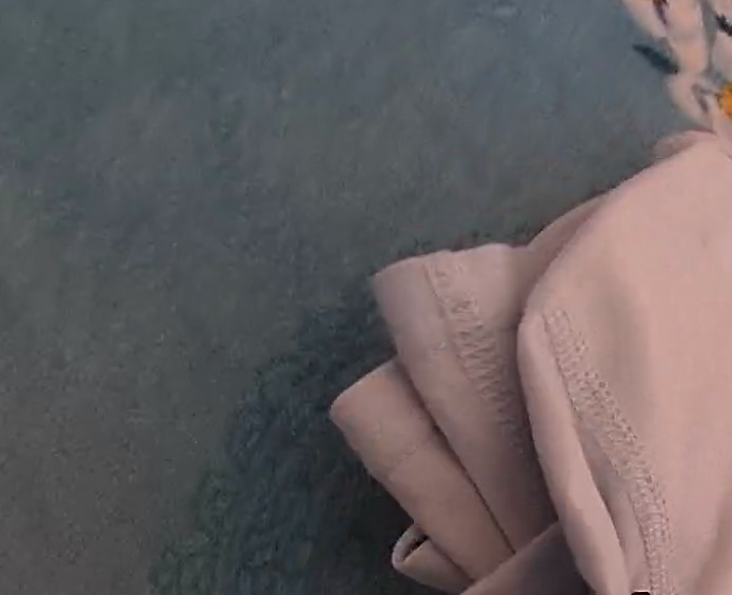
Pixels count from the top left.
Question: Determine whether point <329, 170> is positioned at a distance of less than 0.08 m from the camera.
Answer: No.

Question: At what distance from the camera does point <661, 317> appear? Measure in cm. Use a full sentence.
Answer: Point <661, 317> is at a depth of 12.9 cm.

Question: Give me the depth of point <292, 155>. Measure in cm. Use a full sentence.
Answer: The z-distance from the camera to point <292, 155> is 15.3 cm.

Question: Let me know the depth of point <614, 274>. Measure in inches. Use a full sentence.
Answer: Along the camera's viewing axis, point <614, 274> is 5.0 in out.

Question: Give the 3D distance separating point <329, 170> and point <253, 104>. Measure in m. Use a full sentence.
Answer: Measured point to point, point <329, 170> and point <253, 104> are 0.025 m apart.

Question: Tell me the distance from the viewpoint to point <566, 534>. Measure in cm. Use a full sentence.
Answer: In this image, the depth of point <566, 534> is roughly 9.7 cm.

